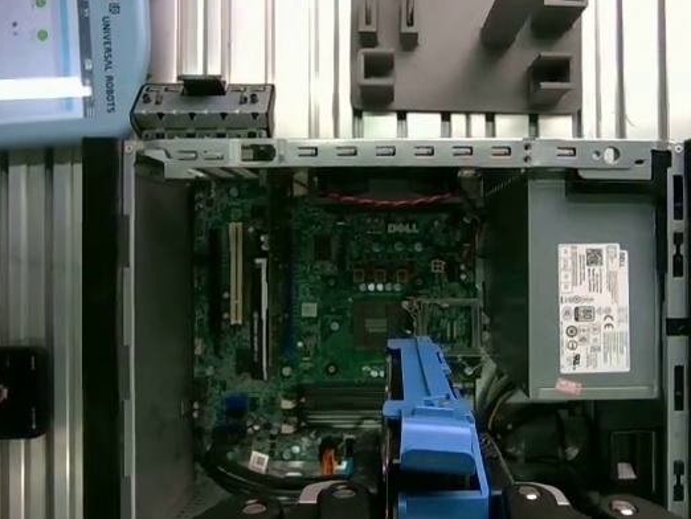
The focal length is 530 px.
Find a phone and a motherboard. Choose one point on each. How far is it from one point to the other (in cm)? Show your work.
Phone: at (12, 376), depth ≈ 45.1 cm
Motherboard: at (311, 277), depth ≈ 45.2 cm
Gap in the image plane ≈ 27.5 cm
Depth gap = 45.2 - 45.1 = 0.1 cm
Total distance = √(gap in the image plane² + depth gap²) = √(27.5² + 0.1²) = 27.5 cm
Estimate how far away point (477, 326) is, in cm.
43.3
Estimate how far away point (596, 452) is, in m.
0.453
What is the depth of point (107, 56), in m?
0.425
